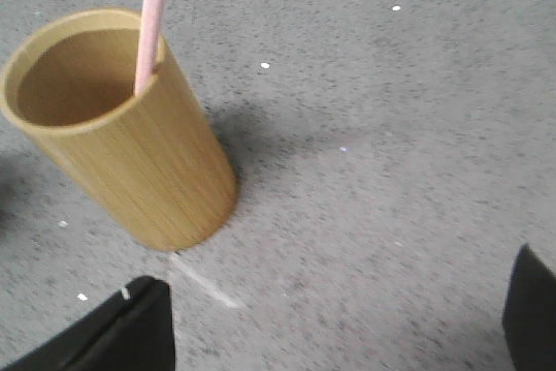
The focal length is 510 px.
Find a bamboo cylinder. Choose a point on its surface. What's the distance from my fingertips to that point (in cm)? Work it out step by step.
Where the fingertips would meet: pixel (338, 308), depth ≈ 11.7 cm
Bamboo cylinder: pixel (144, 152), depth ≈ 25.3 cm
Forward = object depth - fingertip depth = 25.3 - 11.7 = 13.6 cm
Right of the fingertips ≈ -9.3 cm
Down from the fingertips ≈ -4.0 cm
Distance = √(forward² + right² + down²) = √(13.6² + (-9.3)² + (-4.0)²) = 17.0 cm
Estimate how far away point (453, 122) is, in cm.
36.2
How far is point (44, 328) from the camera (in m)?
0.319
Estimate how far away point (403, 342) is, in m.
0.287
